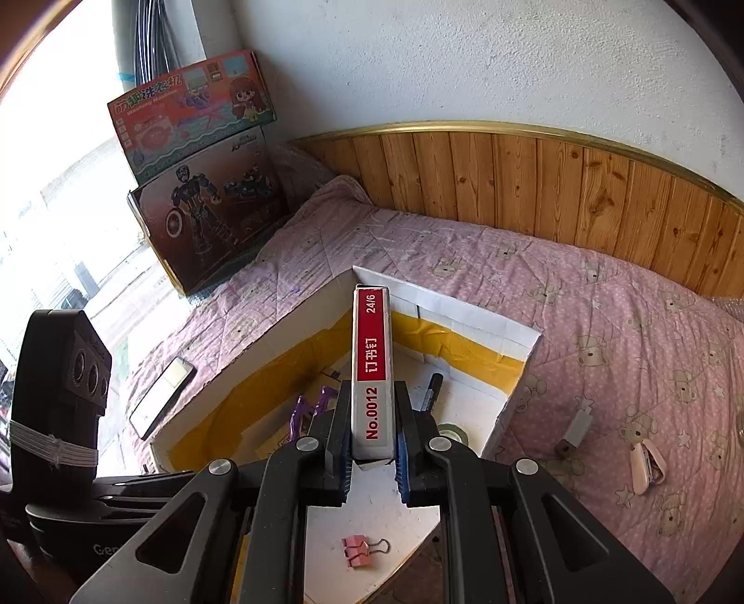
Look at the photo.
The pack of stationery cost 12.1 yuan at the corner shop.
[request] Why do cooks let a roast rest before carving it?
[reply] So it keeps more of its juices
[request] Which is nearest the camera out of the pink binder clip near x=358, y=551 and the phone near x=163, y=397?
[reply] The closer one is the pink binder clip.
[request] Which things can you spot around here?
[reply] There is a gripper holding a small red and white box, an open carton with a binder clip and a marker in it, a phone, and two colourful boxes by the window.
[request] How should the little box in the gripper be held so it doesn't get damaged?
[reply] Gently by its sides, without crushing it
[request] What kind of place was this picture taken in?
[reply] On a bed beside a window
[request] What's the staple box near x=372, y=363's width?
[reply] I'd say 0.6 inches.
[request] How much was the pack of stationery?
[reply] 12.1 yuan
